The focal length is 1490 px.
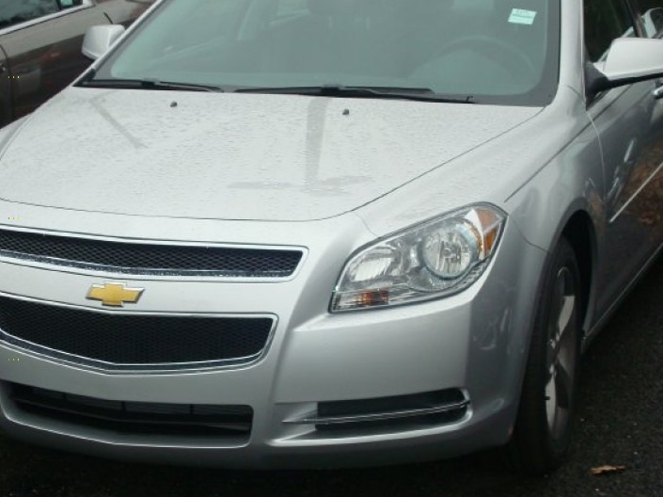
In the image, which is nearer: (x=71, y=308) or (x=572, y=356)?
(x=71, y=308)

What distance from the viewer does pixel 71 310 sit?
3.77 metres

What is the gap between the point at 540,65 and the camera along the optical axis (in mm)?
4843

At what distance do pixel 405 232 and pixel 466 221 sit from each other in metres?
0.18

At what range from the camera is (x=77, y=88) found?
521cm

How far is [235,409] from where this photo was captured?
373cm

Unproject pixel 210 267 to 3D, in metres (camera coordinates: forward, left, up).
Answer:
(3.72, 0.30, -0.05)

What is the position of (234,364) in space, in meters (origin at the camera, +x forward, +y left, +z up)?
(3.68, 0.24, -0.29)

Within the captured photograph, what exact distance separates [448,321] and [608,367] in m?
1.81

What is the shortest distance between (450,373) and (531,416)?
456mm

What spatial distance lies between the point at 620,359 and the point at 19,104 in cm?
279

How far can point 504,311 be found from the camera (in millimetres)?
3847

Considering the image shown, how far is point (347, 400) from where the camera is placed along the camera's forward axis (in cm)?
372

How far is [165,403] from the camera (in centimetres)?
375

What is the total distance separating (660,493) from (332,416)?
110 centimetres

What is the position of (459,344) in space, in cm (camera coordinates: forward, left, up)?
(374, -32, -24)

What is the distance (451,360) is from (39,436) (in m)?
1.12

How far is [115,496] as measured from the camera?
13.9ft

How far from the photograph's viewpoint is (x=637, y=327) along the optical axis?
5.87m

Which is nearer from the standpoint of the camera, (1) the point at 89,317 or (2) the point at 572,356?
(1) the point at 89,317

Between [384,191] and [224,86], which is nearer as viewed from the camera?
[384,191]
